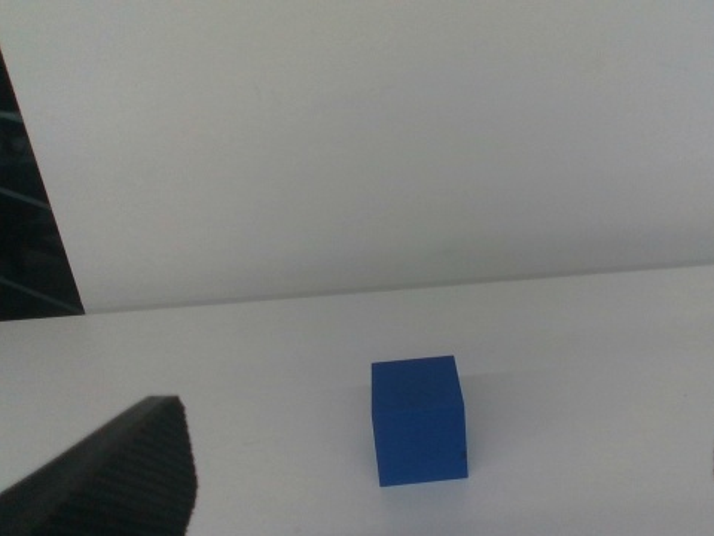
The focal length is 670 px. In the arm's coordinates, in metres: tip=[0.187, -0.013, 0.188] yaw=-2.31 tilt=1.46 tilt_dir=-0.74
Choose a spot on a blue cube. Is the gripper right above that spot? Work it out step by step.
Blue cube: at (418, 417)
Spot straight below the gripper: below the picture
Offset right in the picture ≈ -0.010 m
Offset up in the picture ≈ 0.187 m
Picture right, in the arm's axes = (cos(yaw), sin(yaw)) = (cos(-2.31), sin(-2.31)) = (-0.674, -0.739)
Picture up, in the arm's axes = (-sin(yaw), cos(yaw)) = (0.739, -0.674)
Move = offset right × picture right + offset up × picture up = -0.010 × (-0.674, -0.739) + 0.187 × (0.739, -0.674) = (0.145, -0.119) m
Target = tip + move = (0.187, -0.013) + (0.145, -0.119) = (0.332, -0.132) m
Distance to move = √(0.145² + (-0.119)²) = 0.188 m
Lined up (within 0.02 m)? 0.188 ≥ 0.02, so no
